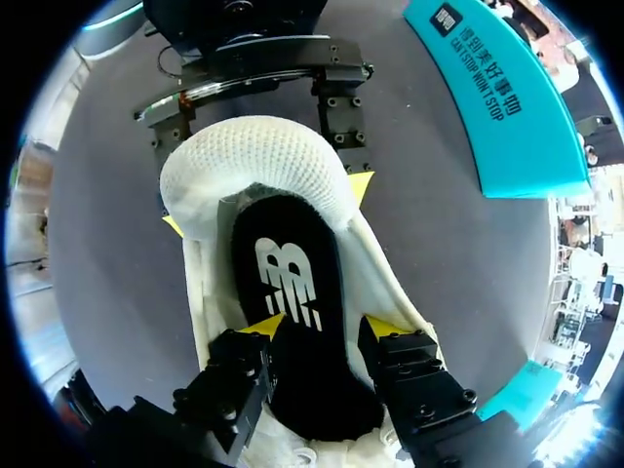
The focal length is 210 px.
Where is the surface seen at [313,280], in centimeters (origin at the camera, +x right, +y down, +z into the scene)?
(-0.7, 2.2, 10.8)

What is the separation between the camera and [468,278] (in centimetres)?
18.3

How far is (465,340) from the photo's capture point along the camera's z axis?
0.187 m

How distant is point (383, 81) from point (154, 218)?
0.843ft

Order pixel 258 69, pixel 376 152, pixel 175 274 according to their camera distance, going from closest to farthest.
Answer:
pixel 258 69 → pixel 175 274 → pixel 376 152

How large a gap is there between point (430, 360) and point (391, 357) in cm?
1.7

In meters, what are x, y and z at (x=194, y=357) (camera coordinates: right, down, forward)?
(-0.117, 0.105, 0.133)

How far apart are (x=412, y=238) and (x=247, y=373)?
0.159 meters

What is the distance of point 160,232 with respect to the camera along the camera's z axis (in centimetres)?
12.9

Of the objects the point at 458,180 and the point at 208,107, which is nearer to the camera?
the point at 208,107

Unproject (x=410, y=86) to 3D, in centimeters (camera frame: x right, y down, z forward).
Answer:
(9.7, -17.5, 17.0)

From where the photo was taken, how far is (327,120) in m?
0.091

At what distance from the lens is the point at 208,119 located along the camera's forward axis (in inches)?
5.28

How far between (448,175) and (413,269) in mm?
105

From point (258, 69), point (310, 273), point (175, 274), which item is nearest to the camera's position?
point (258, 69)

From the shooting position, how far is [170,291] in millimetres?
130

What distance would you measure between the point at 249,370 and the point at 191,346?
12.0 cm

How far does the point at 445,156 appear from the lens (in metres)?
0.176

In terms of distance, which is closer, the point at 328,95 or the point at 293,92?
the point at 328,95

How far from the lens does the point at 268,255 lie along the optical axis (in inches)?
4.10

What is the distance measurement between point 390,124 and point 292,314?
0.586 ft

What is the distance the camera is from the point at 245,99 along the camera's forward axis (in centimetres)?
14.0

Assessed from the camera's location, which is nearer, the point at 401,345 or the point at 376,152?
the point at 401,345
